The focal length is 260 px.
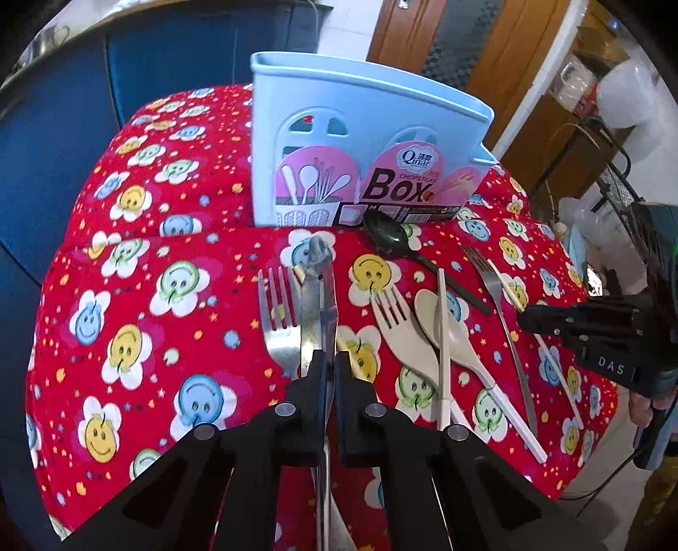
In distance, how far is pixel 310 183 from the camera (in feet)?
0.484

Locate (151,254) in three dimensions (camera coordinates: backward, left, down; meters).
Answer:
(-0.146, 0.123, -0.025)

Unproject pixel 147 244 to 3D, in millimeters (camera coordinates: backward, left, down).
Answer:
(-150, 132, -33)

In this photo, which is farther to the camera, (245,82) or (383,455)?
(245,82)

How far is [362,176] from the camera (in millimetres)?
150

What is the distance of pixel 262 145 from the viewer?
0.124m

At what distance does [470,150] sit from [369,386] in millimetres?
165

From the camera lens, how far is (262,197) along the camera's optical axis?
15.7 centimetres

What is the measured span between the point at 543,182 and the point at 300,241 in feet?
2.174

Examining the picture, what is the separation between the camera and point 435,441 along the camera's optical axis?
65 millimetres

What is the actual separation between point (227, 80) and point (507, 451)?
1069 mm

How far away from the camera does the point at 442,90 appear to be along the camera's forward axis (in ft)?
0.505

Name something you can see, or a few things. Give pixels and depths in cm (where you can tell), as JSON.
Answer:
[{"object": "light blue utensil box", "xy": [364, 157], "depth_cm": 13.8}, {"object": "blue kitchen counter", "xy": [63, 127]}, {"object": "wire rack", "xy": [626, 204]}, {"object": "steel knife", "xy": [318, 297], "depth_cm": 14.0}, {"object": "steel fork", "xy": [279, 322], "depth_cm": 14.1}, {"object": "beige spoon", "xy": [458, 343], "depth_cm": 14.9}]

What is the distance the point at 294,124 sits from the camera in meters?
0.114

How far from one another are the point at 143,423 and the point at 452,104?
0.805 ft

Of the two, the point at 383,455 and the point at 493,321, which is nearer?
the point at 383,455

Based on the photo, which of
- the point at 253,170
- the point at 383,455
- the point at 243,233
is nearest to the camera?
the point at 383,455

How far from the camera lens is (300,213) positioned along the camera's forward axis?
6.69 inches
